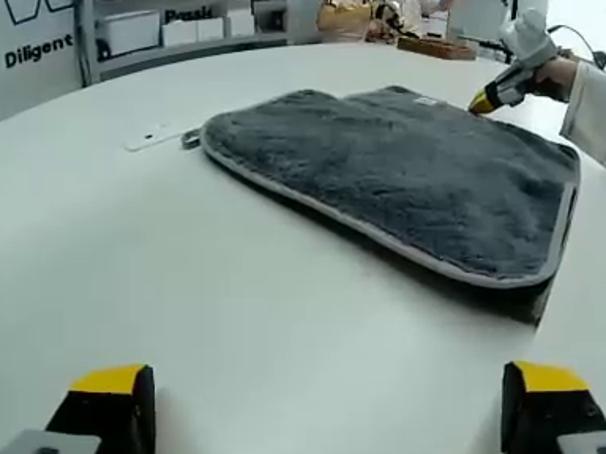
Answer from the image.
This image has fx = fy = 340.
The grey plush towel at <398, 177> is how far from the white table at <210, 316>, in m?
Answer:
0.159 metres
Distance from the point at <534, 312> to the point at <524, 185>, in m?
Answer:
0.134 metres
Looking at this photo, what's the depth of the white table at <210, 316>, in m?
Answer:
0.157 metres
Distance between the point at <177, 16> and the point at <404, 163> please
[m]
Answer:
2.754 metres
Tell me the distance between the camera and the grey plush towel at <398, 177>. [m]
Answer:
0.232 metres
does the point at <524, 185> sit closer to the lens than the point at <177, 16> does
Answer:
Yes
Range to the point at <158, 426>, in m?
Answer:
0.108 metres
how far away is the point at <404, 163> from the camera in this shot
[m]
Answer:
0.257 metres
